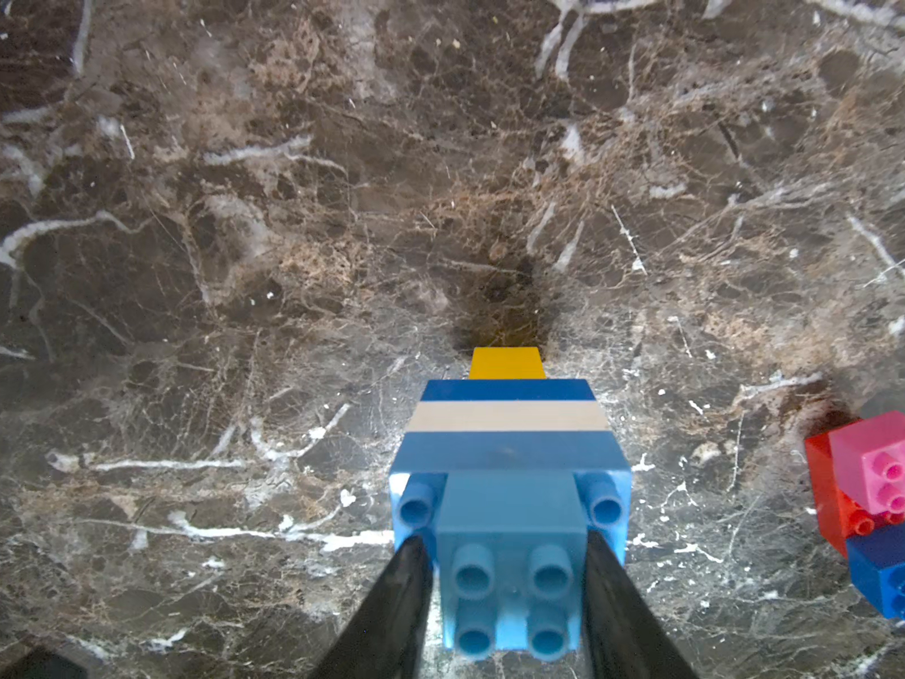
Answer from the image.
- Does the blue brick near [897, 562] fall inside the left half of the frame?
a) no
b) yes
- a
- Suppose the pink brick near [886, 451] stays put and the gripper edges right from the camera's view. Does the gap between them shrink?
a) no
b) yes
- b
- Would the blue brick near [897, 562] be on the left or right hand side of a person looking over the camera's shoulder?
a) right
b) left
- a
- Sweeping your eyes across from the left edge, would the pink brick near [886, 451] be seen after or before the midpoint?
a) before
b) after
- b
